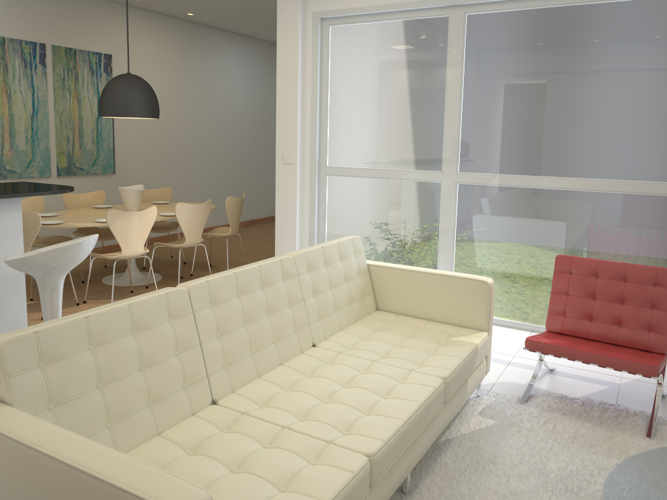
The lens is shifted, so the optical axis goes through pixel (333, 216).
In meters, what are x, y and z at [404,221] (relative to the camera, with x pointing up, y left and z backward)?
(-0.05, -0.65, -5.22)

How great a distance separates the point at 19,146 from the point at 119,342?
521 centimetres

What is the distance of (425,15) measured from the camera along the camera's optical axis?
491 cm

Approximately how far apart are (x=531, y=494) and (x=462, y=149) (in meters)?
2.96

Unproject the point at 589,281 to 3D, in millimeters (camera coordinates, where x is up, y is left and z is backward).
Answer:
(-416, -1624, -3654)

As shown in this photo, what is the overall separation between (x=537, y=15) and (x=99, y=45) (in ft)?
17.2

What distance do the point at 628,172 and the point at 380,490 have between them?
324 centimetres

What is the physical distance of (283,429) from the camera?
7.17 feet

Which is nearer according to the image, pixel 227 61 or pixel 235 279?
pixel 235 279

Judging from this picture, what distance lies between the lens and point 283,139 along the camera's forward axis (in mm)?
5591

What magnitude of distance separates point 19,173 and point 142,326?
16.7 ft

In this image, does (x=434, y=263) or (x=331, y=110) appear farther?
(x=331, y=110)

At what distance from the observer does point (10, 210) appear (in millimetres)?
3145

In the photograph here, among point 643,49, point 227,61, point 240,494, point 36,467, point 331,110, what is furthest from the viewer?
point 227,61

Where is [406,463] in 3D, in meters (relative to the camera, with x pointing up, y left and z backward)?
(-1.00, -0.29, -2.33)

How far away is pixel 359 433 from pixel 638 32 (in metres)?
3.59

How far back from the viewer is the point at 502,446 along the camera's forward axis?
9.62 ft

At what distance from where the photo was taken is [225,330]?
2.52 metres

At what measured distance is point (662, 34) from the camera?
13.4ft

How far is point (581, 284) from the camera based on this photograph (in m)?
3.67

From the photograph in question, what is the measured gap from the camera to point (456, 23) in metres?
4.79

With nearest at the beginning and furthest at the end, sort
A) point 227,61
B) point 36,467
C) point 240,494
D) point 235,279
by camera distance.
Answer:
1. point 36,467
2. point 240,494
3. point 235,279
4. point 227,61

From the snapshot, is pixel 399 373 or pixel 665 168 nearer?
pixel 399 373
